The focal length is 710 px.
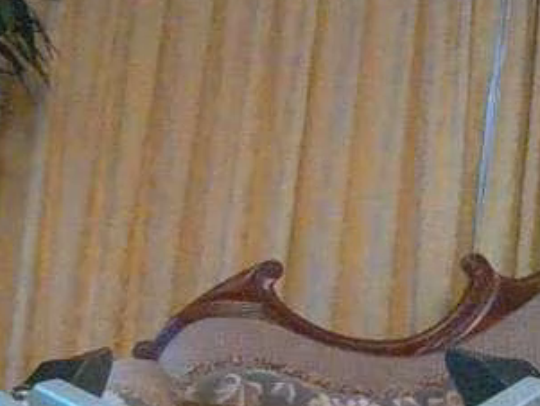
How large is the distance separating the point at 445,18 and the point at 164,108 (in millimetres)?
1019

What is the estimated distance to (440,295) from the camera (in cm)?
240.5

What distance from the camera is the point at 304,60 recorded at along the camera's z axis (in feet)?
7.983

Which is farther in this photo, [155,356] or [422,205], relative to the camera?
[422,205]

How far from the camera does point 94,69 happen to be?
2.424 meters

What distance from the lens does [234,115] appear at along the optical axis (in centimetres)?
242.4

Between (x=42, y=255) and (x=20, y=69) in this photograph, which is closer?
(x=20, y=69)

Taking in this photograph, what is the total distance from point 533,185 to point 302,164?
797 millimetres

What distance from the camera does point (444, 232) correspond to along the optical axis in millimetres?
2407

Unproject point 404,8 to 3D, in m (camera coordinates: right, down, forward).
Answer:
(0.463, -0.672, 2.446)

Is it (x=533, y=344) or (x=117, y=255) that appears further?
(x=117, y=255)

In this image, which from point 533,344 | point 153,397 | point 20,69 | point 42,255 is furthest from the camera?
point 42,255

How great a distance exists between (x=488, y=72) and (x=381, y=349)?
1.100 meters

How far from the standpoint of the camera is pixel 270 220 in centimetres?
242.0

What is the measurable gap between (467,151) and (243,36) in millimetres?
863

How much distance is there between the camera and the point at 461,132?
7.951 ft

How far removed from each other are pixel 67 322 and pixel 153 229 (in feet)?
1.447

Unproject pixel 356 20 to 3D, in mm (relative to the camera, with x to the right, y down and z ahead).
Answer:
(296, -629, 2441)

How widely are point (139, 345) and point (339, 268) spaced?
82.8 cm

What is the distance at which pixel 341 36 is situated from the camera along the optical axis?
244.0 centimetres

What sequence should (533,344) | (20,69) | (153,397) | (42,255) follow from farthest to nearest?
1. (42,255)
2. (20,69)
3. (533,344)
4. (153,397)

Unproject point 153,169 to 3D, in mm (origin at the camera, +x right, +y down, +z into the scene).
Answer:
(-402, -114, 2423)

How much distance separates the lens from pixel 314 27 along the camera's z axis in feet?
7.999
